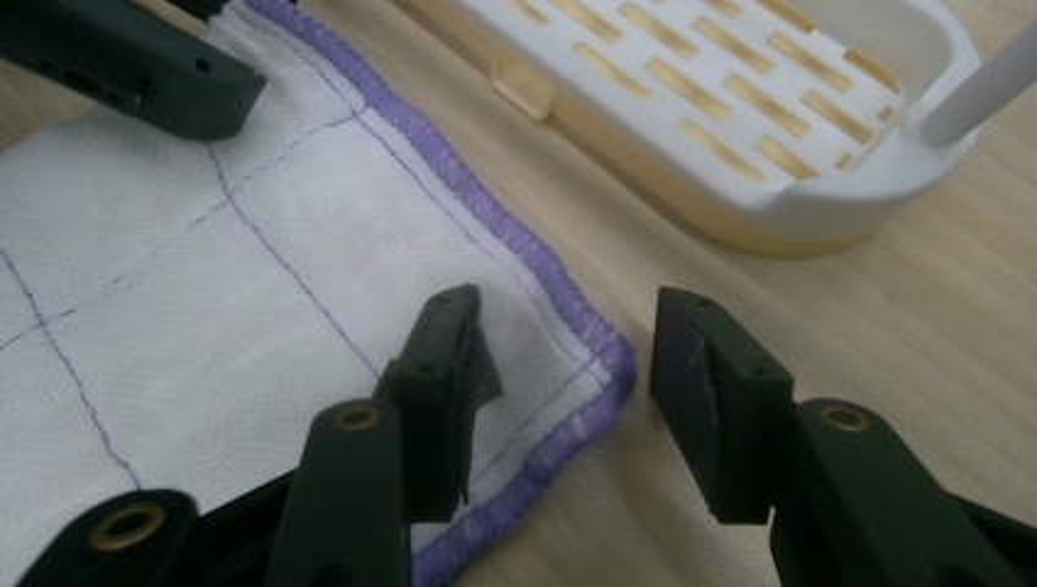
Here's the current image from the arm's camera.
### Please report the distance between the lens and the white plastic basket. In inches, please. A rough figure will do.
approx. 5 inches

